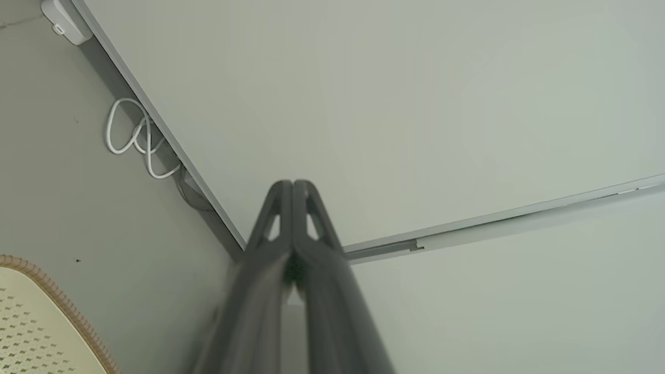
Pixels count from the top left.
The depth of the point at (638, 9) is 607 millimeters.
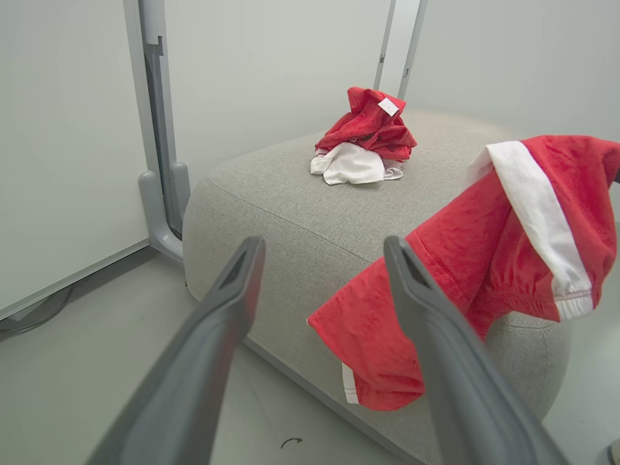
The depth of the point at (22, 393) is 525 millimeters.
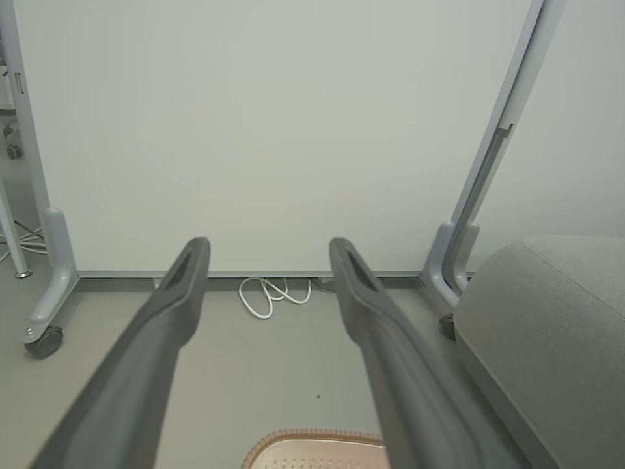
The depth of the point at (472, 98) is 718 millimeters.
